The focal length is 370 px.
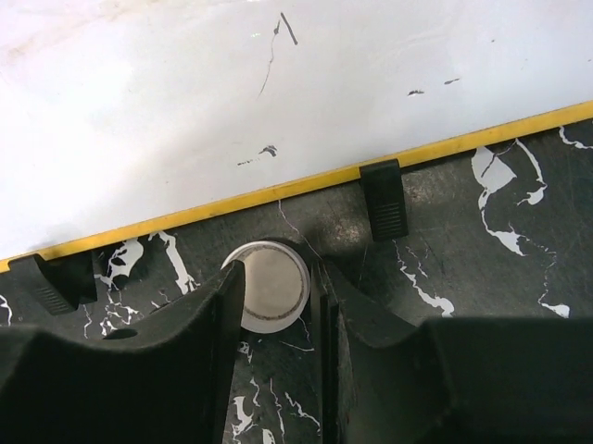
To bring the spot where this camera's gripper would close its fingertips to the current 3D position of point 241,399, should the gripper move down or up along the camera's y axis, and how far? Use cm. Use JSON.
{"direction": "down", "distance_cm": 6.6}

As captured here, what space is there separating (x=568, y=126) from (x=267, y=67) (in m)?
0.120

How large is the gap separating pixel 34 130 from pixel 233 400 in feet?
0.463

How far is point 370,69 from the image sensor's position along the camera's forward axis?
11.5cm

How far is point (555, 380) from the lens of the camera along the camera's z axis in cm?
3.1

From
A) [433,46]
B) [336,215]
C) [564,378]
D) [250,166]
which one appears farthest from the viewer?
[336,215]

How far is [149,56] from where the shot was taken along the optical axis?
0.377 ft

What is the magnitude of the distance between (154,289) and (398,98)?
14.1 cm

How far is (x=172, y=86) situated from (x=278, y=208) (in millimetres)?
69

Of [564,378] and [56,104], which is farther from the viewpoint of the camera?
[56,104]

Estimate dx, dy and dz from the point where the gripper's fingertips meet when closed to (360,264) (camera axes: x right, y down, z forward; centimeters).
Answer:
(3.6, 0.0, 1.1)

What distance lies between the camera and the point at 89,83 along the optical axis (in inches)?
4.72

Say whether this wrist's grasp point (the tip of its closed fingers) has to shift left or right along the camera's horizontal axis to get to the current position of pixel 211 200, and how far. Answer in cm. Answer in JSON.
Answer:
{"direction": "left", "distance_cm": 2.5}

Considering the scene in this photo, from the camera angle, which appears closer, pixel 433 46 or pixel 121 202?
pixel 433 46

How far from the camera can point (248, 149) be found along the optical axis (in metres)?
0.131

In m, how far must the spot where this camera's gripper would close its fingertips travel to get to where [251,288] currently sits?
0.021

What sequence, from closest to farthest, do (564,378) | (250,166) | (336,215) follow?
(564,378)
(250,166)
(336,215)

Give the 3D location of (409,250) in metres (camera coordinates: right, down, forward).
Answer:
(0.048, 0.011, 0.156)

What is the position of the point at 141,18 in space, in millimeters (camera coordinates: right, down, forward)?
(-47, -62, 109)

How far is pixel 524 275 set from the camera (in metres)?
0.147

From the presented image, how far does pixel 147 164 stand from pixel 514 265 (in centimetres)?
15.0

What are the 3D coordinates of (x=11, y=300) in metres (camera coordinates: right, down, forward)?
(-0.157, 0.041, 0.198)

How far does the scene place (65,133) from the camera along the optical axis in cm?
12.9

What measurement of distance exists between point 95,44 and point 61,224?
76 mm

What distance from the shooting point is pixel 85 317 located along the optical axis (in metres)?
0.189

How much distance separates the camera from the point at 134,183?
139mm
